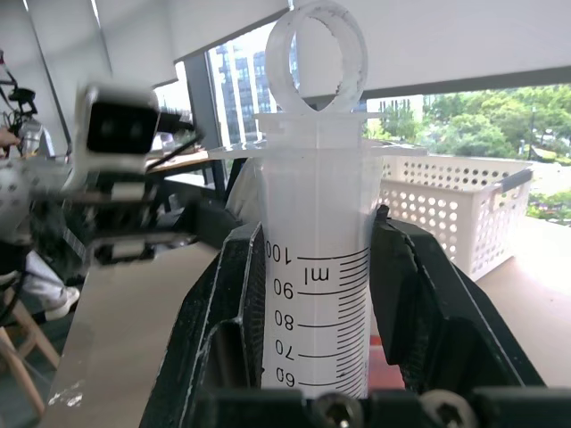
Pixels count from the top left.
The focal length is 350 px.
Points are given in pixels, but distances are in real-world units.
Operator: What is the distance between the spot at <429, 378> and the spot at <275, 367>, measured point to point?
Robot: 5.1cm
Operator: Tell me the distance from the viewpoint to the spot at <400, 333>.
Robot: 7.2cm
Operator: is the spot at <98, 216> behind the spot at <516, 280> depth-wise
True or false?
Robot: false
